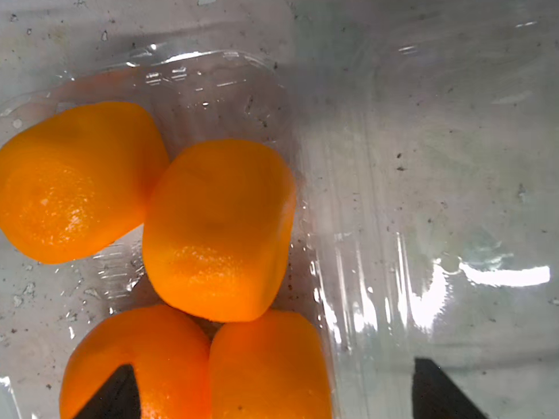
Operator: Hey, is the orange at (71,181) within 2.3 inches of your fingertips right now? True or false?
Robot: false
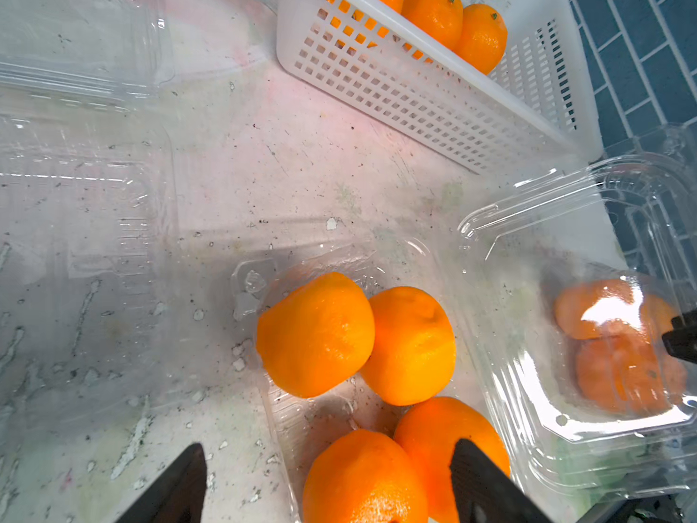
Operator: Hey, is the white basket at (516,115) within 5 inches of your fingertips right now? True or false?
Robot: false
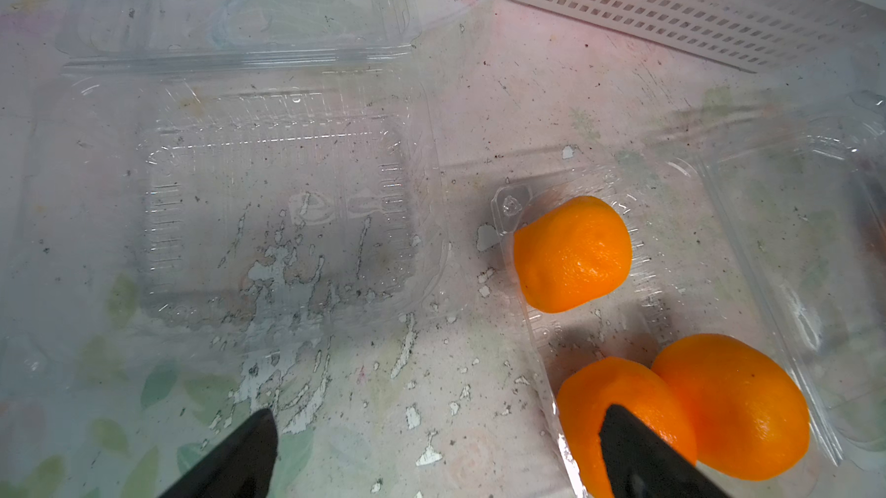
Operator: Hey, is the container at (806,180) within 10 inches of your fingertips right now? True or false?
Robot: false
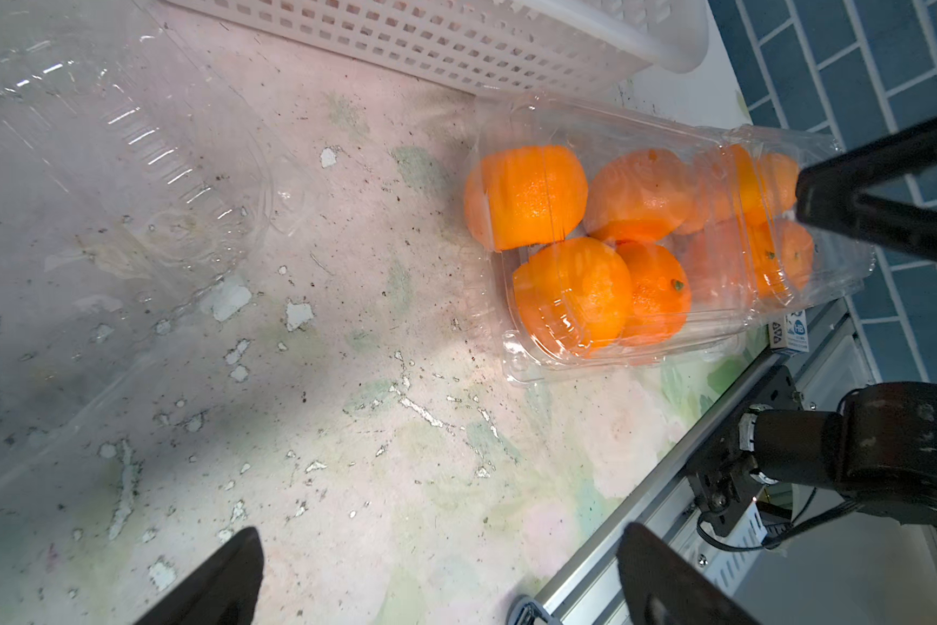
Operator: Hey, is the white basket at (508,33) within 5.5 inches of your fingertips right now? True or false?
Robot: false
